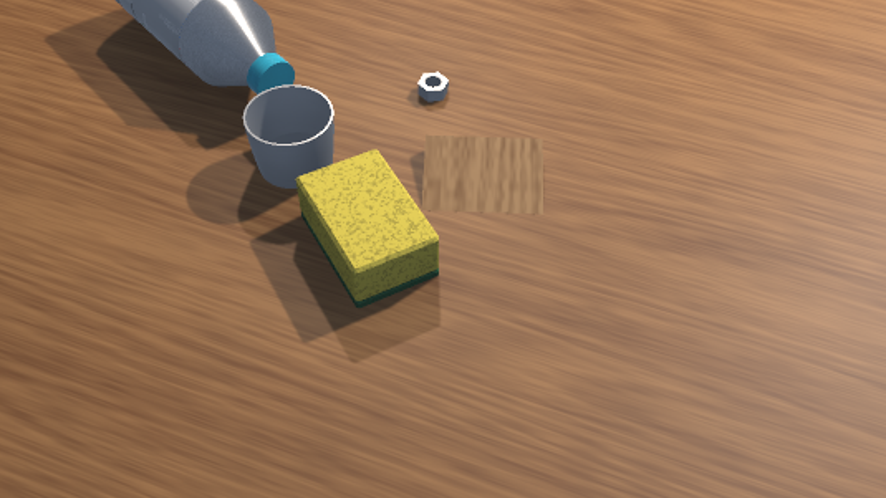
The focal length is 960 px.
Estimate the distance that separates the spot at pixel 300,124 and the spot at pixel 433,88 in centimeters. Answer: 10
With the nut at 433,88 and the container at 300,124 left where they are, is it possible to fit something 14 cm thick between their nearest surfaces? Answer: no
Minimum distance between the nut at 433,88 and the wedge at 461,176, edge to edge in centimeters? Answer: 5
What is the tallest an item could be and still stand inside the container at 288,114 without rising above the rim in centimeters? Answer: 4
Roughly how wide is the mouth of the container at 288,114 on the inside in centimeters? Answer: 5
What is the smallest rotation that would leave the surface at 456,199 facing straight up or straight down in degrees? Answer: 13
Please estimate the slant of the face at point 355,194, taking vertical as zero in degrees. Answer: 90
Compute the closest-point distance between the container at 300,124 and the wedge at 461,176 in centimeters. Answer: 6
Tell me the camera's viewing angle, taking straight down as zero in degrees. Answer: 40
